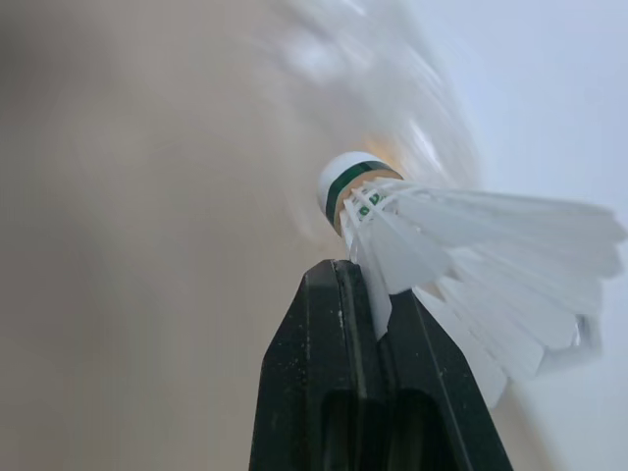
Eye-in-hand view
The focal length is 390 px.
Which is the closer of the two, the spot at (x=460, y=374) or the spot at (x=403, y=218)? I'd say the spot at (x=460, y=374).
Based on this photo, what's the distance between the spot at (x=453, y=358) and the spot at (x=403, y=218) (inches)? I get 1.6 inches.
Which one is closer up, the spot at (x=346, y=190) or the spot at (x=407, y=322)? The nearer one is the spot at (x=407, y=322).
Quick one: depth of the spot at (x=453, y=358) (inches)? It's roughly 2.4 inches from the lens.
What is the distance between the camera and the spot at (x=377, y=340) (inches)? Around 2.5 inches.
From this vantage point, how far off is the spot at (x=340, y=269) (inches)? The camera is 3.1 inches from the spot at (x=340, y=269).
How far off is the spot at (x=460, y=374) from the spot at (x=377, y=340) (inches)? Around 0.5 inches.
need distance the spot at (x=340, y=269) to the spot at (x=407, y=322)
Give it in inches. They're about 0.7 inches apart.
